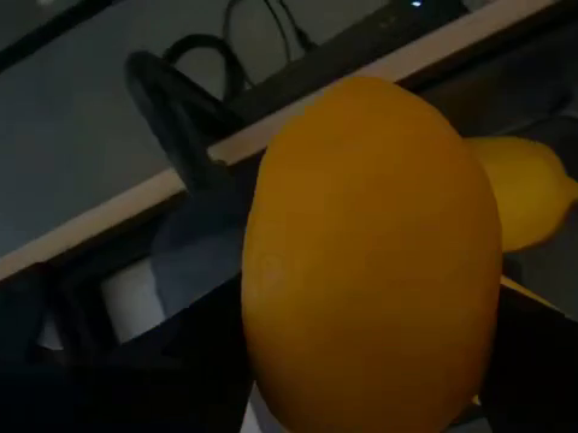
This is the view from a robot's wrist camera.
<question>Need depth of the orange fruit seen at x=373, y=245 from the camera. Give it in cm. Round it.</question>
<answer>roughly 7 centimeters</answer>
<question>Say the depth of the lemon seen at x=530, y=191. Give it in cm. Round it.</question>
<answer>roughly 14 centimeters</answer>
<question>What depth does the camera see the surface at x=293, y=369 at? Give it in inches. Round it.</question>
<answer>roughly 3 inches</answer>
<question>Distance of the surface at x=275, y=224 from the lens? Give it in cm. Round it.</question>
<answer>roughly 7 centimeters</answer>
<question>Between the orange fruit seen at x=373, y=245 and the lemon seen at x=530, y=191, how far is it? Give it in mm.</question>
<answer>roughly 99 millimeters</answer>
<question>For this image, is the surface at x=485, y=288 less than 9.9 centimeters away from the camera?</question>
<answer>yes</answer>
